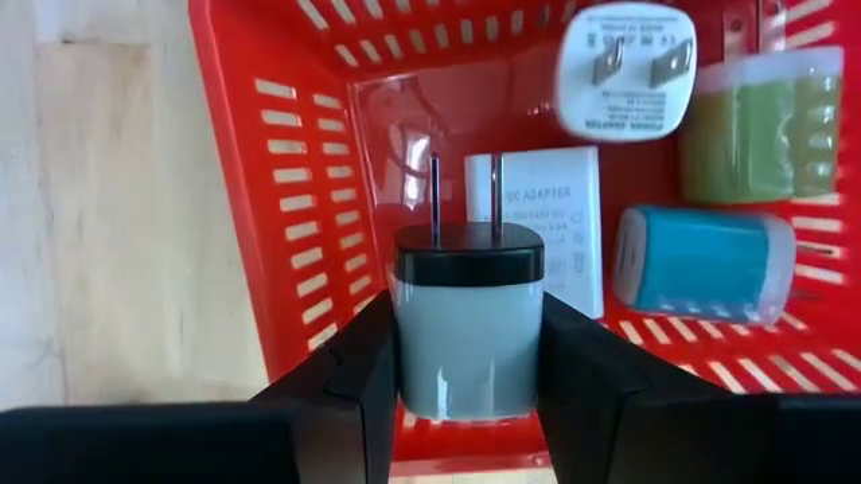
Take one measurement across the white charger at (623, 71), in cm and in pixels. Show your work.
True size ~ 3.0 cm
Endpoints: (557, 71), (694, 71)
Size in pixels = 694 - 557 = 137 px
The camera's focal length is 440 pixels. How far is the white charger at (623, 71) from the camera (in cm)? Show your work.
Depth = focal length * true size / size in pixels = 440 * 3.0 / 137 = 9.6 cm
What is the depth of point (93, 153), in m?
0.160
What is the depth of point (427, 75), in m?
0.140
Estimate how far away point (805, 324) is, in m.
0.116
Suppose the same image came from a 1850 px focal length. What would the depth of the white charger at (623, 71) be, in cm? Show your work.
Depth = focal length * true size / size in pixels = 1850 * 3.0 / 137 = 40.5 cm
